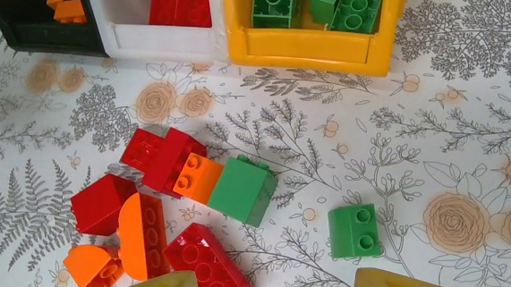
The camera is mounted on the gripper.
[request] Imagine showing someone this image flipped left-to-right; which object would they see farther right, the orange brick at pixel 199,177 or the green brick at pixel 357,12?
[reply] the orange brick
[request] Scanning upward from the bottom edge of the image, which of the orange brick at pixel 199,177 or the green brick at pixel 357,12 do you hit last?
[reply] the green brick
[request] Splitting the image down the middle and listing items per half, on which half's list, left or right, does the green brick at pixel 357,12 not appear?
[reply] left
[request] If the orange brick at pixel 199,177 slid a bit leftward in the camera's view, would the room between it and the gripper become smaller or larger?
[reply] larger
